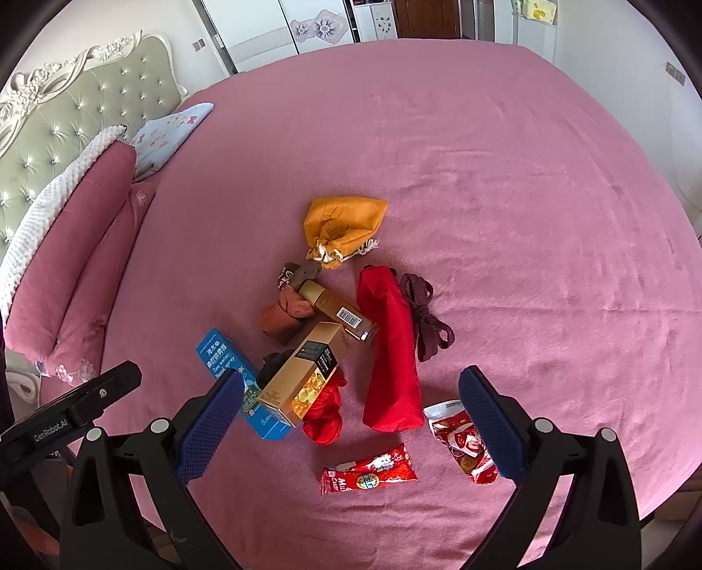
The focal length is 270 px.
Who is nearer to the camera, the long red pouch or the orange drawstring bag @ x=344, y=226?
Answer:
The long red pouch is nearer.
how far is the small red wrapper @ x=368, y=469 from the dark strap @ x=423, y=316 in real life
No need to be exact.
Answer:
Estimated: 178mm.
Let me check the distance from the amber bottle @ x=338, y=309 to the crumpled red snack bag @ x=460, y=439. No need to be exact.
Answer:
Close to 201mm.
For the log: distance between the long red pouch @ x=388, y=347 and the bed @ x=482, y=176? No need to be exact.
Answer:
346mm or so.
